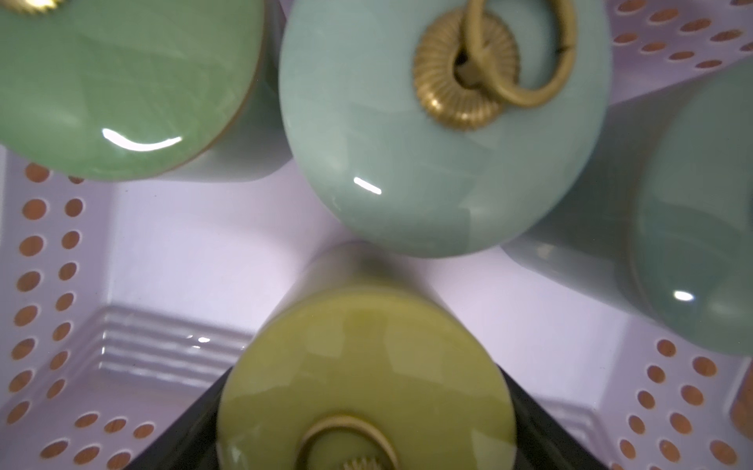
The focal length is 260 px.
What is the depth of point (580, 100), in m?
0.06
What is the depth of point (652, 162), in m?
0.07
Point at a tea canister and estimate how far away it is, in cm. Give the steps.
Position in the image: (440, 154)
Edges: (285, 128), (599, 128)
Apparent size = 599 - 285 = 314 px
True size ≈ 7.4 cm
Depth = focal length × true size / apparent size = 260 × 7.4 / 314 = 6.1 cm
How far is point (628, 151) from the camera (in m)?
0.08
